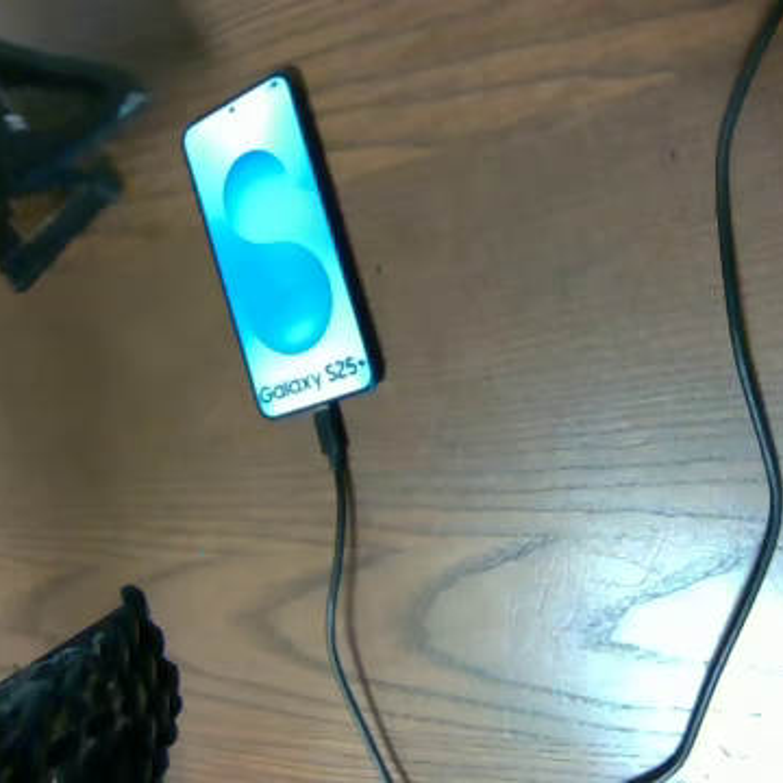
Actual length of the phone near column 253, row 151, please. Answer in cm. 15.5
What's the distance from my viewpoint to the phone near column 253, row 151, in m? 0.341
